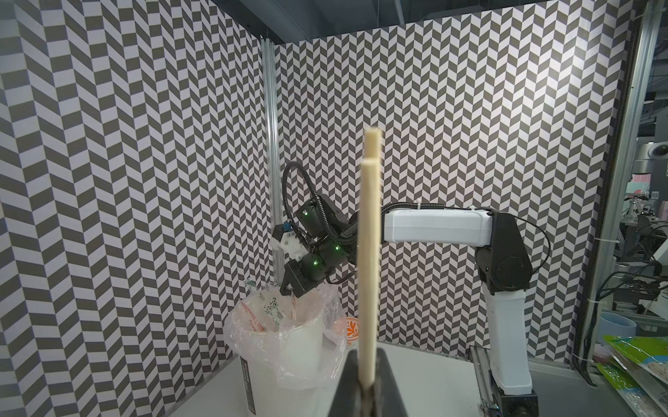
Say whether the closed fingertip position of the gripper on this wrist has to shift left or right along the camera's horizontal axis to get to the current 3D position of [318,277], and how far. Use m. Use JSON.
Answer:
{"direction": "left", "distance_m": 0.071}

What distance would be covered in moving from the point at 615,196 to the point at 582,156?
0.114 m

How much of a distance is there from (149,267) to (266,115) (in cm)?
53.7

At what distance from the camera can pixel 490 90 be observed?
61.3cm

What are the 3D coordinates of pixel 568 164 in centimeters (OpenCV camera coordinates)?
(54.0, -14.7, 59.3)

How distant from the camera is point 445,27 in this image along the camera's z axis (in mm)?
615

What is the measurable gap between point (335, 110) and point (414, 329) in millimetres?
716

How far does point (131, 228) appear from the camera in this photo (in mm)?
464

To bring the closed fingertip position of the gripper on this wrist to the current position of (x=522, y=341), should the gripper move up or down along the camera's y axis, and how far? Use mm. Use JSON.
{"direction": "down", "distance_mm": 122}

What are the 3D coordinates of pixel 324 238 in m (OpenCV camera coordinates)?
(-0.056, 0.026, 0.441)

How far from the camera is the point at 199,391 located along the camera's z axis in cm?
59.0

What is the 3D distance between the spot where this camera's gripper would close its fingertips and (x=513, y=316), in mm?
374

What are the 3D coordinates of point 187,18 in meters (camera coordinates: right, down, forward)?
(-0.378, -0.435, 0.527)

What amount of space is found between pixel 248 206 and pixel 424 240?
589mm

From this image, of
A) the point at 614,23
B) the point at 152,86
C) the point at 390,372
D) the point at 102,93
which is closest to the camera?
the point at 390,372

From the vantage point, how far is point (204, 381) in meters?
0.620

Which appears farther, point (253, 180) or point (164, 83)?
point (253, 180)

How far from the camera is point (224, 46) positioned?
0.621 meters

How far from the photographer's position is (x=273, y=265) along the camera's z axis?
0.895 meters

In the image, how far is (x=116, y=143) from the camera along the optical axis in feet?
1.415

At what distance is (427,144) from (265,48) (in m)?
0.584

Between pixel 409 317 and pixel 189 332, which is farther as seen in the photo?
pixel 409 317

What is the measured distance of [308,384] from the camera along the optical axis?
422 mm

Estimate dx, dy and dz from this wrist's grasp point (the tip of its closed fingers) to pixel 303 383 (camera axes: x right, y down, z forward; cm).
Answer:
(-9.3, 21.7, 32.4)

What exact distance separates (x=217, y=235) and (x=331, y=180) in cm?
37.5

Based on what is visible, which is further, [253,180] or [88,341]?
[253,180]

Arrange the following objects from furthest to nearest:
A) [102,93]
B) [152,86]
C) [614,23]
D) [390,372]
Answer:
[614,23] > [152,86] > [102,93] > [390,372]
